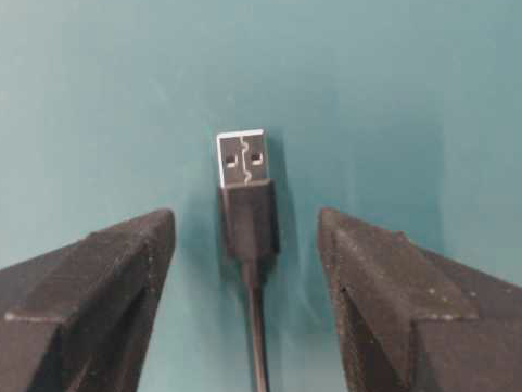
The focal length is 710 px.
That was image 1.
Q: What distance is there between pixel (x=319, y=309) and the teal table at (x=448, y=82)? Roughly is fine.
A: 50 millimetres
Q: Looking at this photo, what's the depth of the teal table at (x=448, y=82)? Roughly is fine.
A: 136 millimetres
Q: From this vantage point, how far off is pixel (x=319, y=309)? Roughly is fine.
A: 140 millimetres
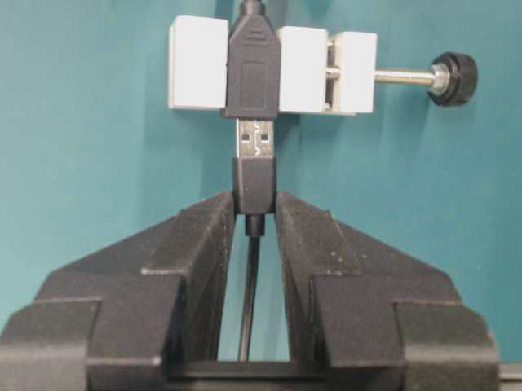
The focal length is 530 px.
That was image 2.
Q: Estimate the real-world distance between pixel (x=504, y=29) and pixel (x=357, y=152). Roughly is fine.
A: 32 millimetres
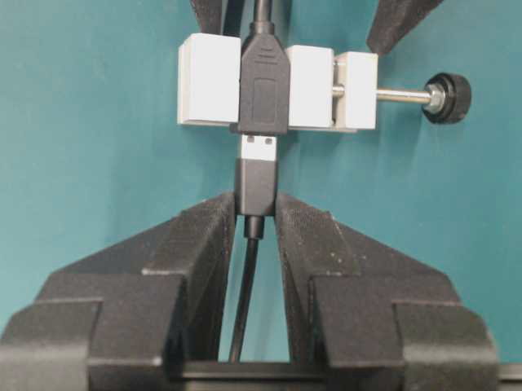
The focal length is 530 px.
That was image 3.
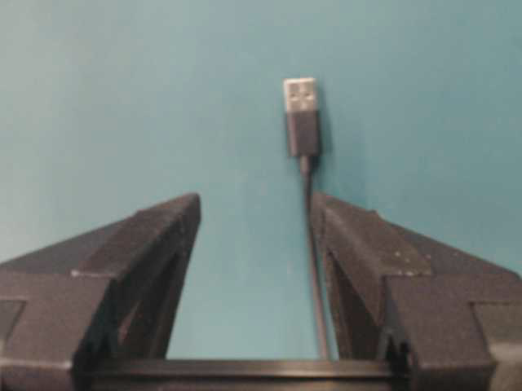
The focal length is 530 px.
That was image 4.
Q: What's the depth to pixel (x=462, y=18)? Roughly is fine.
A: 180 millimetres
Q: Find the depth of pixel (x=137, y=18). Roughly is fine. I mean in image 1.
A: 134 millimetres
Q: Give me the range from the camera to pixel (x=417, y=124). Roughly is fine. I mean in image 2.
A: 81 millimetres
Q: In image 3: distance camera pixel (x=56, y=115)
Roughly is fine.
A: 125 millimetres
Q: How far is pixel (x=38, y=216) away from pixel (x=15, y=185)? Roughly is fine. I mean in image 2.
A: 5 millimetres
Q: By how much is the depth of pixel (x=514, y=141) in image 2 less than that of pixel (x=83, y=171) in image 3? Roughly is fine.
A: 41 millimetres
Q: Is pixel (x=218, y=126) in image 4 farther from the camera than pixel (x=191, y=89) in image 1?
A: yes
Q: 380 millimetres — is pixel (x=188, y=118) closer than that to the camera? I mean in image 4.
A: yes
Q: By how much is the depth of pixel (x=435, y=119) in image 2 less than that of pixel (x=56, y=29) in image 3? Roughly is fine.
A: 40 millimetres
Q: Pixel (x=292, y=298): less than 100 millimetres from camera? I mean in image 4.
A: no
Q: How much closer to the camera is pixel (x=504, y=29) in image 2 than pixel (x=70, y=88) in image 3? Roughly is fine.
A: 42 millimetres
